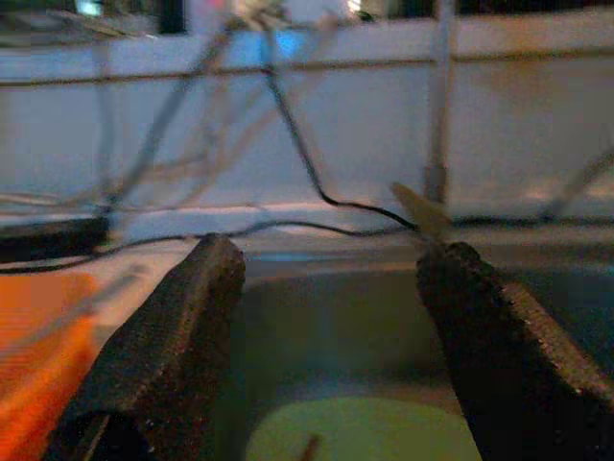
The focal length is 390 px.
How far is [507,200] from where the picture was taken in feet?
1.522

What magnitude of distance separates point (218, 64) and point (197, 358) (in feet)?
1.280

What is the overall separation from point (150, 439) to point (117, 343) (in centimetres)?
1.5

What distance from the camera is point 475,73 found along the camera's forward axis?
1.331 feet

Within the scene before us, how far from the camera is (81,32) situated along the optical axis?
385 millimetres

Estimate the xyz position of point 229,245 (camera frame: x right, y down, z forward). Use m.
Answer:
(-0.019, 0.005, 0.095)

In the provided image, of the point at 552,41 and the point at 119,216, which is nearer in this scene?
the point at 552,41

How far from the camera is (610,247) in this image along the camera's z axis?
0.406 m

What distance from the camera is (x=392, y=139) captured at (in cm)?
42.8

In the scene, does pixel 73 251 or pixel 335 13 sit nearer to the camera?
pixel 335 13

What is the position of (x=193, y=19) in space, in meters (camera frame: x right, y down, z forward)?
(-0.133, -0.239, 0.443)

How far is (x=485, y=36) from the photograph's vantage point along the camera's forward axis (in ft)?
1.228

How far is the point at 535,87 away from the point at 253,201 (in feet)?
1.108

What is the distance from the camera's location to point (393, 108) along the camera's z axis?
0.415 meters

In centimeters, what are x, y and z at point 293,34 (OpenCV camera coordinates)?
(-1.5, -19.2, 38.3)

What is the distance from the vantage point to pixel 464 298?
3.25 inches

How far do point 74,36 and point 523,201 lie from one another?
0.528 m

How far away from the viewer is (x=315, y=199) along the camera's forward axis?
0.466m

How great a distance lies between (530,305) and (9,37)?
0.509 m

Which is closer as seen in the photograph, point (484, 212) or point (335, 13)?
point (335, 13)

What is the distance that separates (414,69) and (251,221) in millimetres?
249
